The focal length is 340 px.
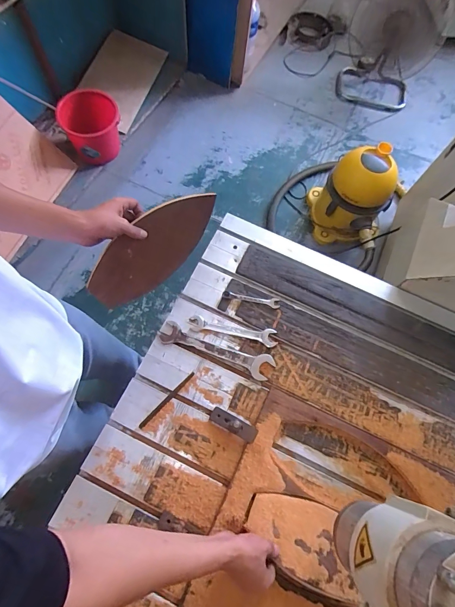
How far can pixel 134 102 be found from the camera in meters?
1.919

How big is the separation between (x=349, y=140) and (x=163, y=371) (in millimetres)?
1910

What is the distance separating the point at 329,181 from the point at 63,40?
151.7cm

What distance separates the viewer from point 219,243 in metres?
0.829

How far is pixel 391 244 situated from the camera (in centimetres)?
147.3

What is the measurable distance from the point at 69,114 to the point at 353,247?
1453 mm

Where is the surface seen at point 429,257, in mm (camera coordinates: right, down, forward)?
(467, -106, 784)

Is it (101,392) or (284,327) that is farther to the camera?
(101,392)

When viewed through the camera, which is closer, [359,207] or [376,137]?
[359,207]

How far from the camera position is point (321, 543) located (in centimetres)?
58.9

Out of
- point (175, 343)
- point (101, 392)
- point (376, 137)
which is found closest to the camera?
point (175, 343)

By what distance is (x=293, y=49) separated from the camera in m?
2.285

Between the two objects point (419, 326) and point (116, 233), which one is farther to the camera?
point (419, 326)

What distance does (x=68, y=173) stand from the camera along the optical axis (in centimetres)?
159.9

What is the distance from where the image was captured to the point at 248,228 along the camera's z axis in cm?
85.2

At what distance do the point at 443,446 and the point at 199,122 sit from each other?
193.7 centimetres

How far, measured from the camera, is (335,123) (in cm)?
204.4

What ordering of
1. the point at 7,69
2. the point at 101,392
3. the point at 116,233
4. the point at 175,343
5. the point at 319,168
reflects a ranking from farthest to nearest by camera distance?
the point at 319,168 > the point at 7,69 > the point at 101,392 > the point at 175,343 > the point at 116,233

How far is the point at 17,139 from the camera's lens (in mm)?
1490

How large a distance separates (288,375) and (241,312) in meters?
0.174

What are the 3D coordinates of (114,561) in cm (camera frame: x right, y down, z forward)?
(-13.2, 30.1, 39.7)

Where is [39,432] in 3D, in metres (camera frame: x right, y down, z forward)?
(-0.258, 0.177, 0.466)

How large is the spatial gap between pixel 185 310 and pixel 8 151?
1.321 metres
